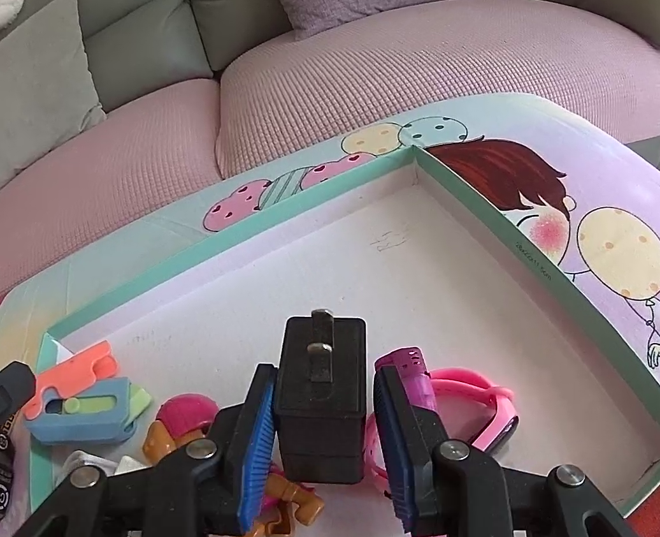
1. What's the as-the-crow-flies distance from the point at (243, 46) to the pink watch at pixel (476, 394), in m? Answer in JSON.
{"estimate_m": 0.869}
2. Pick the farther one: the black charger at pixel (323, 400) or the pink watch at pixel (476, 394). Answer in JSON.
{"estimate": "pink watch"}
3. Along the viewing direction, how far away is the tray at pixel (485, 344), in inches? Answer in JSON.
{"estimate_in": 6.9}
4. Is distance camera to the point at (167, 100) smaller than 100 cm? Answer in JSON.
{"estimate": true}
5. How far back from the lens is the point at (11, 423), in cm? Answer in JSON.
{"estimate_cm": 21.4}
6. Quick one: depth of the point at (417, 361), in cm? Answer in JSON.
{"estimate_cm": 15.1}
